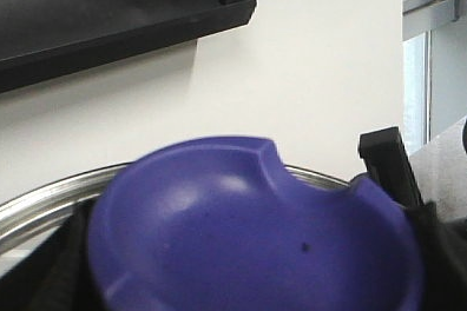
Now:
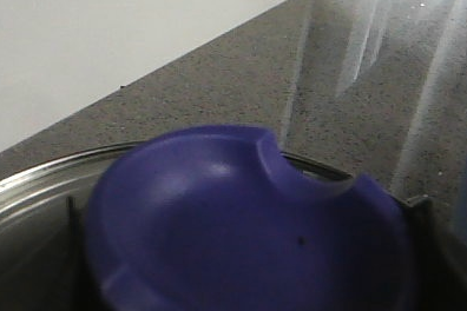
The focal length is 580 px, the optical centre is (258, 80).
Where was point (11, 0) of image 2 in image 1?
hidden
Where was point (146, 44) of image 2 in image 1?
hidden
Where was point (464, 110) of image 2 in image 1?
out of view
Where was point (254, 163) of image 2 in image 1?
moved
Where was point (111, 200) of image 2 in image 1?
on the gripper
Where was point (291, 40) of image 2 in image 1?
hidden
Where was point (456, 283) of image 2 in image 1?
on the gripper
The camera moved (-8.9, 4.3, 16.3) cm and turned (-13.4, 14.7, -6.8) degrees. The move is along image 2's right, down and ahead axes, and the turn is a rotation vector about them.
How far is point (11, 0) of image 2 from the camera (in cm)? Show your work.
Same point in image 1: hidden, so can't triangulate
Depth by eye ≈ 36.3 cm
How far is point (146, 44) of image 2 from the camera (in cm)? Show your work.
Same point in image 1: hidden, so can't triangulate
Depth by eye ≈ 50.4 cm
